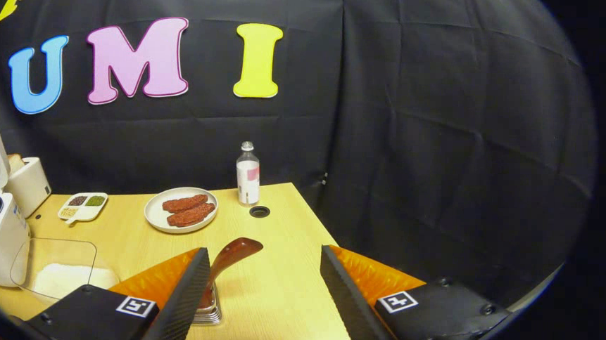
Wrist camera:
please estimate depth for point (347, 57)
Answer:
81.4 centimeters
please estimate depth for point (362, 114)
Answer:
83.0 centimeters
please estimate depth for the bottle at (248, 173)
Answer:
56.6 centimeters
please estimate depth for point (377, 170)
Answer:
82.6 centimeters
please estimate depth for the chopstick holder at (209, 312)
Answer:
23.4 centimeters
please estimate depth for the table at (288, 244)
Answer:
47.4 centimeters
